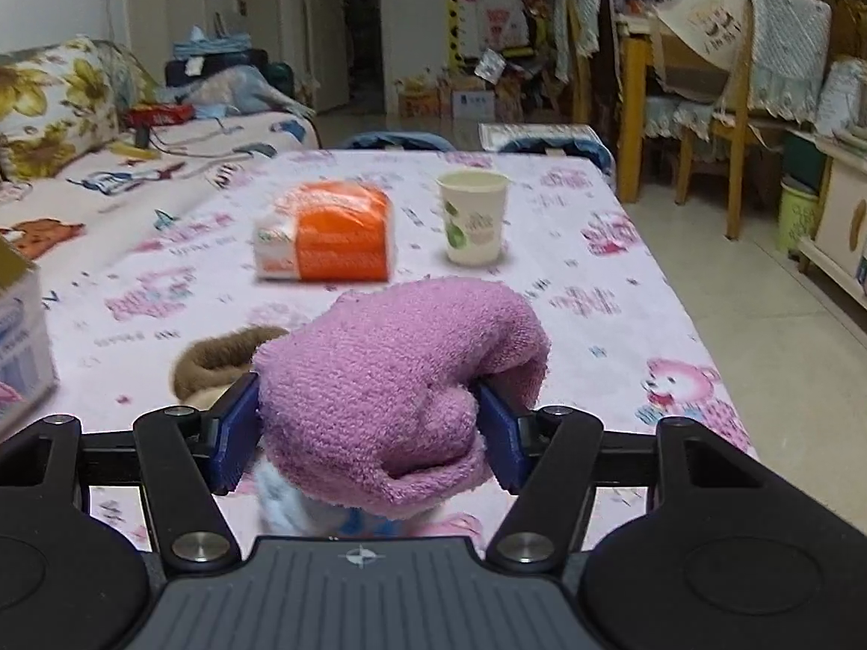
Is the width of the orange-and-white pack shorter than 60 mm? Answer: nope
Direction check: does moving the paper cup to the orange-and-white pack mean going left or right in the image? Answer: left
